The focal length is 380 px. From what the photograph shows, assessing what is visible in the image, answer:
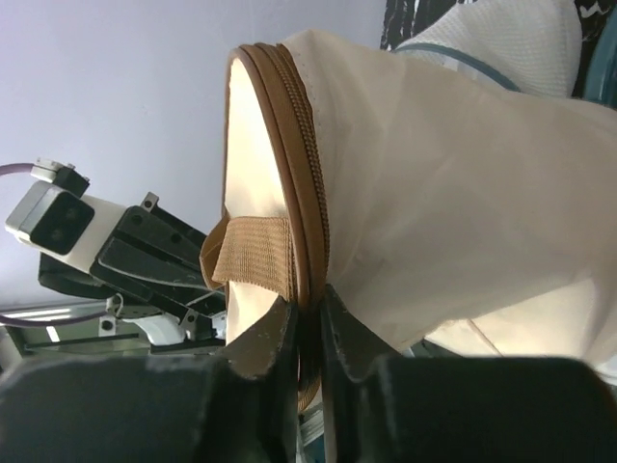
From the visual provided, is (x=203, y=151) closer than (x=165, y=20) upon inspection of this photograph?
No

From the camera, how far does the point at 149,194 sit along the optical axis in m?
0.32

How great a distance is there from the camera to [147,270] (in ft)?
0.91

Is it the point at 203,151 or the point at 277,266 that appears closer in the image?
the point at 277,266

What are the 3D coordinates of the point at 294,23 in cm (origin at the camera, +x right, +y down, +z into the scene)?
(-3.1, -36.6, 64.6)

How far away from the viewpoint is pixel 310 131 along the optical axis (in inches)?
5.12

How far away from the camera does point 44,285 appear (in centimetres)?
32.7

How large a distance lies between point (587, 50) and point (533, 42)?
0.06 m

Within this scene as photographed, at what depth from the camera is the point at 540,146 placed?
0.646ft

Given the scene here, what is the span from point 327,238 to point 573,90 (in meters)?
0.25

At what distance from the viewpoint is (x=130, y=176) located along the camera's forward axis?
29.00 inches

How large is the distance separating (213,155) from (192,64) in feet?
0.56

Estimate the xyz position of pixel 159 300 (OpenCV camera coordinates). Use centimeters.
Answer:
(-12.6, 5.4, 31.1)

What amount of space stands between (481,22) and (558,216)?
5.85 inches

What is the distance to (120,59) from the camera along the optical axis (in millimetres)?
622

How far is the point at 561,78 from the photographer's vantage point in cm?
25.1

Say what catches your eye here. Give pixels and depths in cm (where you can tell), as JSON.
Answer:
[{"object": "brown zipper band", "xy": [307, 206]}, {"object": "webbing handle", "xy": [253, 253], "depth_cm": 15.1}]

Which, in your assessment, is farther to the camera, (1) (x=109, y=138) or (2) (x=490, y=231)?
(1) (x=109, y=138)
